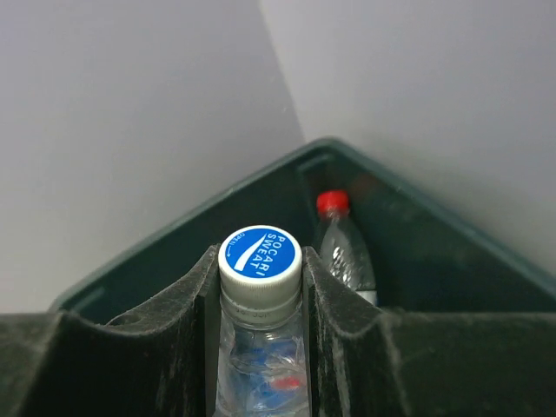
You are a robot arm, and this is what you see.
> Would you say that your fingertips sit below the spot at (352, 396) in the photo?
no
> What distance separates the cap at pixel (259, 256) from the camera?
approximately 12.1 cm
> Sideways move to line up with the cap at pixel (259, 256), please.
0.2 cm to the left
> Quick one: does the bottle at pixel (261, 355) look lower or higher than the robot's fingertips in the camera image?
lower
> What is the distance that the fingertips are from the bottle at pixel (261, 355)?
approximately 4.1 cm
